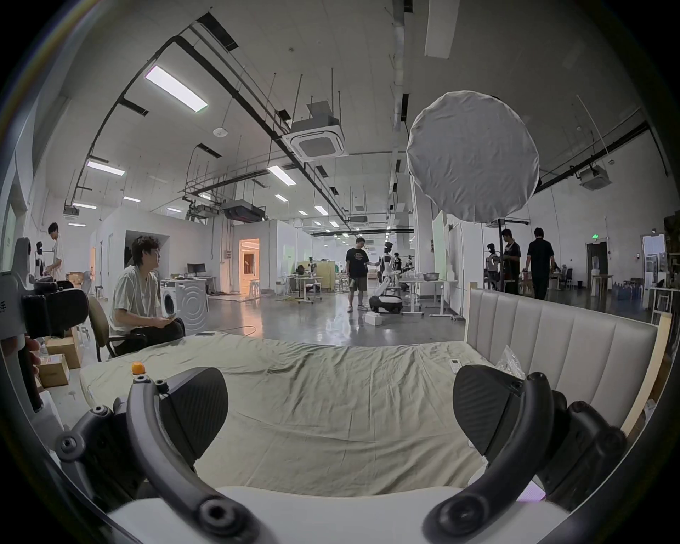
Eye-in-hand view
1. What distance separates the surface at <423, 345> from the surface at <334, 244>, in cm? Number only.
731.1
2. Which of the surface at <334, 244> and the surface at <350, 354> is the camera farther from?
surface at <334, 244>
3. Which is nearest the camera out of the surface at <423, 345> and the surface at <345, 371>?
surface at <345, 371>
